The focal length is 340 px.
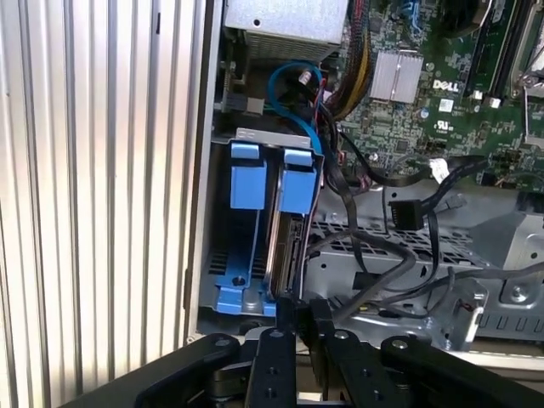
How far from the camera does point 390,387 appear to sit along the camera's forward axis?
80 mm

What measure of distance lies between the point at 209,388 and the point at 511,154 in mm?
375

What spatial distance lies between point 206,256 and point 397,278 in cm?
16.3

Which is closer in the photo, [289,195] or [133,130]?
[289,195]

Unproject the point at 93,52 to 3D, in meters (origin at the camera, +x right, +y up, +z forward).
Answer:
(-0.172, 0.150, 0.319)

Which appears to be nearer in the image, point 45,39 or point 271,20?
point 271,20

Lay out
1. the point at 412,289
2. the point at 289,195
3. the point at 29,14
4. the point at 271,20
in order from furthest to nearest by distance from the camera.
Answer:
the point at 29,14
the point at 412,289
the point at 289,195
the point at 271,20

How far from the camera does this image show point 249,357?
107 mm

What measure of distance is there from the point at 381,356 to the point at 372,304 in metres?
0.187

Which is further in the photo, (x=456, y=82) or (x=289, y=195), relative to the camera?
(x=456, y=82)

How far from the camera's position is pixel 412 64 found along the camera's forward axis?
0.310 meters

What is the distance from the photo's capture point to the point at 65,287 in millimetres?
383

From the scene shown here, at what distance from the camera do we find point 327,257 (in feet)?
0.927

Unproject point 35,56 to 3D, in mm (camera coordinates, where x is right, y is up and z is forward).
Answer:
(-227, 145, 317)

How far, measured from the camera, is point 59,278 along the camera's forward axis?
38.0 cm

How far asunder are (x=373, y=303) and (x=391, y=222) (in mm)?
117

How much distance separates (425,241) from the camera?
34.3 cm

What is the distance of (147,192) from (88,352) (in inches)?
8.56

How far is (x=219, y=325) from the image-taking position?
223 mm

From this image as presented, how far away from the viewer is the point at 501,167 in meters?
0.351

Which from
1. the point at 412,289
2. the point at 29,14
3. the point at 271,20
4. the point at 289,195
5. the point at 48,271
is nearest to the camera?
the point at 271,20

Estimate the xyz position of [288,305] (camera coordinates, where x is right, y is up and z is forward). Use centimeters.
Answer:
(0.7, -4.4, 15.0)

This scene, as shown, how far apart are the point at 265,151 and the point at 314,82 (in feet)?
0.261
